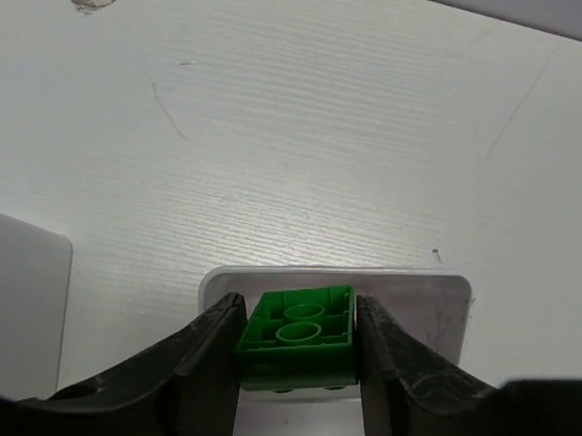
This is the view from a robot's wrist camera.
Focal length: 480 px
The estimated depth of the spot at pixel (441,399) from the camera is 7 cm.
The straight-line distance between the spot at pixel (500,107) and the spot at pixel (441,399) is 30 cm.
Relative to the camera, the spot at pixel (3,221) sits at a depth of 21 cm.
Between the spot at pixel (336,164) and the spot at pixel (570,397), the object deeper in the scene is the spot at pixel (336,164).
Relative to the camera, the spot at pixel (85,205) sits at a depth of 29 cm.
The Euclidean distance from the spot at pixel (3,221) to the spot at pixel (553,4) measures 35 cm.
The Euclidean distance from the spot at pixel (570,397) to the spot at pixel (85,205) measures 29 cm.
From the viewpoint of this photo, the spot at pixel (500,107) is 32 cm away.
